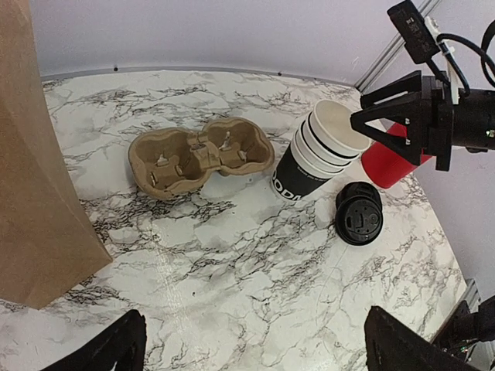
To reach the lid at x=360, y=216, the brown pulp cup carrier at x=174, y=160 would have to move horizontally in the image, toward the right.
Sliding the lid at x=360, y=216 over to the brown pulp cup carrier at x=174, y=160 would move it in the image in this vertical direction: up.
